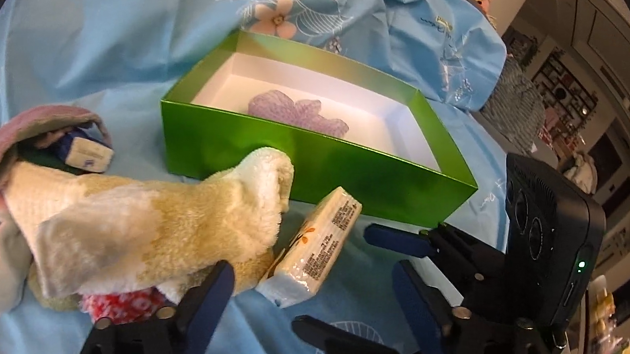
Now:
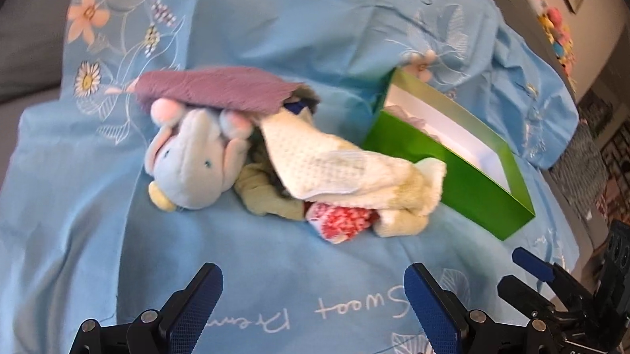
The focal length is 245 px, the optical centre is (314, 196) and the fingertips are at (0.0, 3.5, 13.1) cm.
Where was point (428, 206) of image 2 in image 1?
[260, 239]
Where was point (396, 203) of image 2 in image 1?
[149, 277]
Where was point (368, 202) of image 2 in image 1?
[111, 287]
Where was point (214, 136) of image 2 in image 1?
out of view
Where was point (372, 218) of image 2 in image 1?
[156, 295]
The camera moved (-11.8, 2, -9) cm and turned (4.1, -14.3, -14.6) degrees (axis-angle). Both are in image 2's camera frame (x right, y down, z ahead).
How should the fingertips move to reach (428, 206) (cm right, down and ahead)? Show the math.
In image 1: (260, 239)
Lens distortion: too large to triangulate
Estimated depth ≈ 22.5 cm
Right of the camera ≈ 11.4 cm
Down from the camera ≈ 1.0 cm
Offset = (right, down, depth) - fingertips = (11.4, 1.0, 22.5) - (0.0, 3.5, 13.1) = (11.4, -2.5, 9.4) cm
Would the fingertips close on that exact spot? no
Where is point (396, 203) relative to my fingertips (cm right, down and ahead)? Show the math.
In image 1: (149, 277)
Lens distortion: too large to triangulate
Estimated depth ≈ 18.9 cm
Right of the camera ≈ 6.6 cm
Down from the camera ≈ 0.6 cm
Offset = (right, down, depth) - fingertips = (6.6, 0.6, 18.9) - (0.0, 3.5, 13.1) = (6.6, -2.9, 5.8) cm
Would the fingertips close on that exact spot? no
